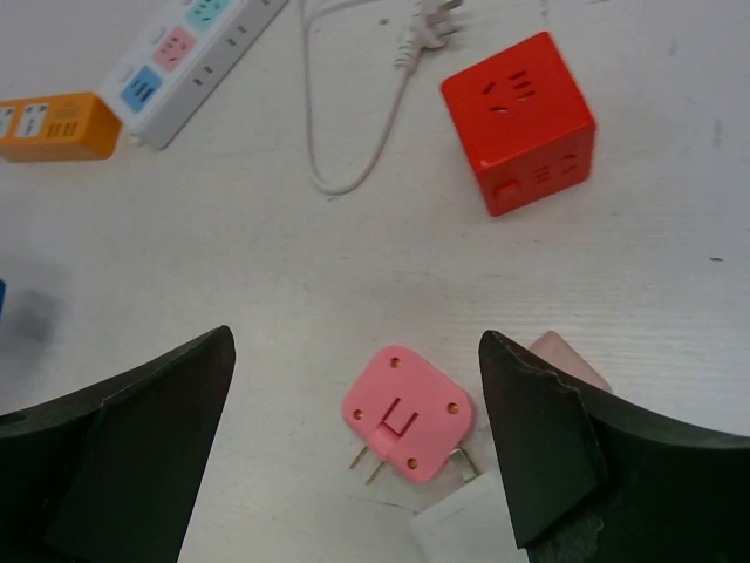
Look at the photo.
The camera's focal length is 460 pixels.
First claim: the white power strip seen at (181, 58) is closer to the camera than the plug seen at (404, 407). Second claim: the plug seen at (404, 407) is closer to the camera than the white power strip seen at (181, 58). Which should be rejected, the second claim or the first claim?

the first claim

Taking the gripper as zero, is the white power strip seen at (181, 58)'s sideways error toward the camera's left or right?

left

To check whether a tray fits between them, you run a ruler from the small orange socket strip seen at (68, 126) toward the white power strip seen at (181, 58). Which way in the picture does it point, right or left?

right

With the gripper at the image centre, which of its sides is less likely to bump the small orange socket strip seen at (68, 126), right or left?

right

